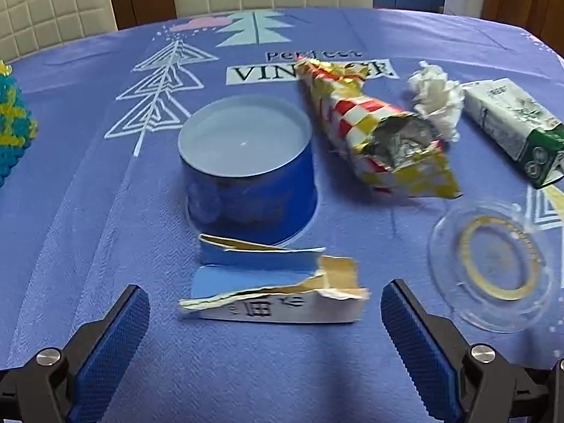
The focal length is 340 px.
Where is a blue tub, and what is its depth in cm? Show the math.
Position in the image: (244, 150)
Opposite edges: (184, 175), (312, 165)
Size in pixels = √((312 - 184)² + (175 - 165)²) = 128 px
Real size ≈ 6.7 cm
Distance from the camera = focal length · real size / size in pixels = 340 · 6.7 / 128 = 17.8 cm
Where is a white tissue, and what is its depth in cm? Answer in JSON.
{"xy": [437, 95], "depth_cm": 23.8}
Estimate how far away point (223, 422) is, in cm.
12.8
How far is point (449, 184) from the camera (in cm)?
17.7
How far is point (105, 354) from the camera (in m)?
0.077
